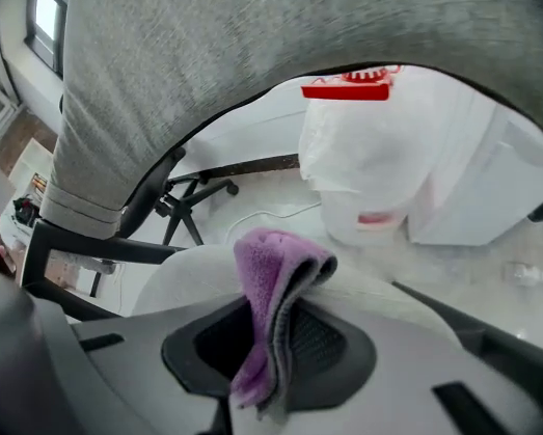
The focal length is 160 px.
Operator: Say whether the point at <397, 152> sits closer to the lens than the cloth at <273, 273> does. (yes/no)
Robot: No
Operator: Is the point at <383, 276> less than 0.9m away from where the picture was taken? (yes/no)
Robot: Yes
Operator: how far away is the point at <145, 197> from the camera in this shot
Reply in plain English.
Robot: It's roughly 0.464m from the lens.
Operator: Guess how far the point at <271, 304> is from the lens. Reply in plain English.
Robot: Its depth is about 0.081m.
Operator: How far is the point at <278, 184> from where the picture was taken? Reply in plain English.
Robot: 0.840m, roughly.
